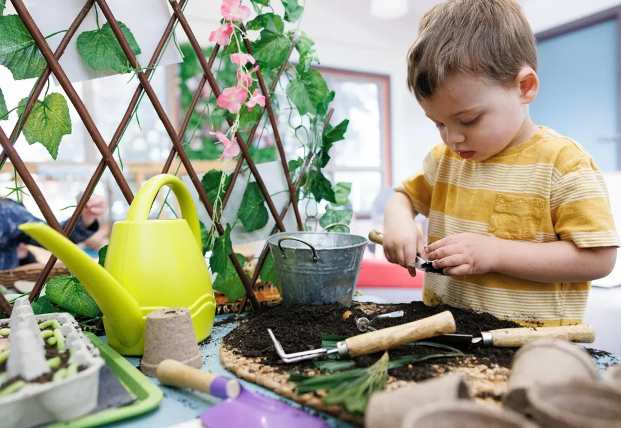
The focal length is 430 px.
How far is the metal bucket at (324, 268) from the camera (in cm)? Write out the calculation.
Edges: (267, 241), (368, 241)
Actual span ~ 17.1 cm
Span in pixels = 368 - 267 = 101 px
Depth = focal length * actual span / span in pixels = 430 * 17.1 / 101 = 72.8 cm
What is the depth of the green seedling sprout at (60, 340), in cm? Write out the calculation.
Edges: (57, 328), (63, 352)
Actual span ~ 2.8 cm
Span in pixels = sqrt((63 - 57)**2 + (352 - 328)**2) = 25 px
Depth = focal length * actual span / span in pixels = 430 * 2.8 / 25 = 48.2 cm
